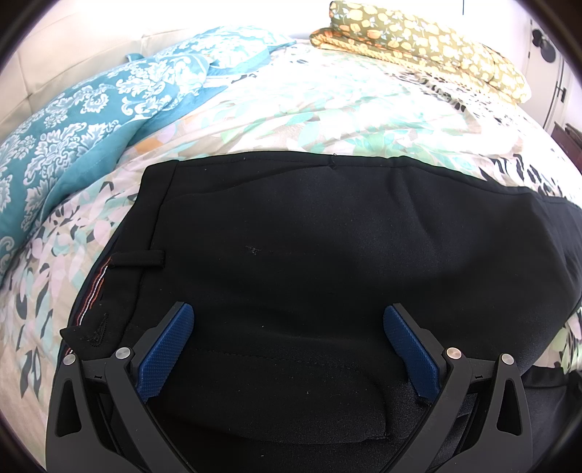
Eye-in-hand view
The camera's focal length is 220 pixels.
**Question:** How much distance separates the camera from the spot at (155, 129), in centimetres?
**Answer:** Approximately 26.0 centimetres.

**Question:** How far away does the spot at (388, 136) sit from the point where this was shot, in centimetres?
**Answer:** That's 21.9 centimetres.

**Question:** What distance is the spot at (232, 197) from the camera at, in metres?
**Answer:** Depth: 0.149 metres.

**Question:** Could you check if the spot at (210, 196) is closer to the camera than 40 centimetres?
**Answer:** yes

